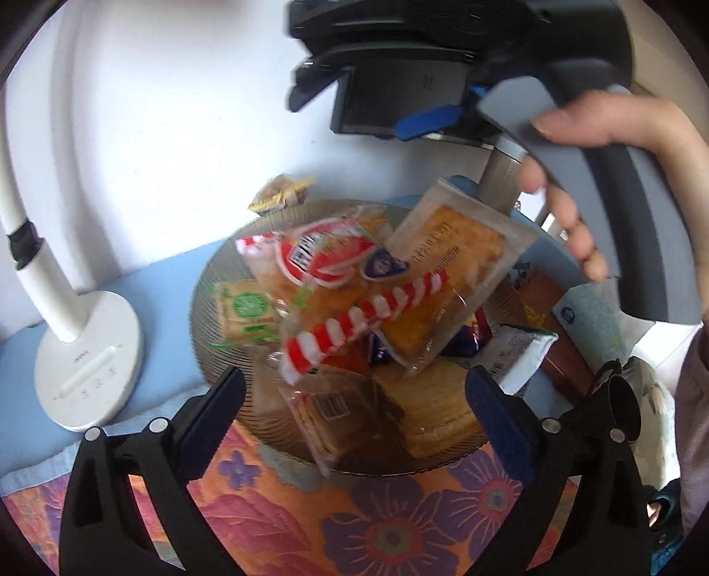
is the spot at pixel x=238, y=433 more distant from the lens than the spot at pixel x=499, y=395 yes
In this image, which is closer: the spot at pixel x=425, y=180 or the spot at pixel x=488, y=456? spot at pixel x=488, y=456
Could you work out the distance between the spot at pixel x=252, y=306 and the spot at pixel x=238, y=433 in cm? 10.0
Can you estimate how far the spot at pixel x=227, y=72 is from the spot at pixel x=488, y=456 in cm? 44.1
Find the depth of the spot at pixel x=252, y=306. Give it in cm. 18.5
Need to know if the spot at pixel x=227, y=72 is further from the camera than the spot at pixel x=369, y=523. yes
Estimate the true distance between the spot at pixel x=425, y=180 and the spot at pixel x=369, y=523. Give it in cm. 55.2
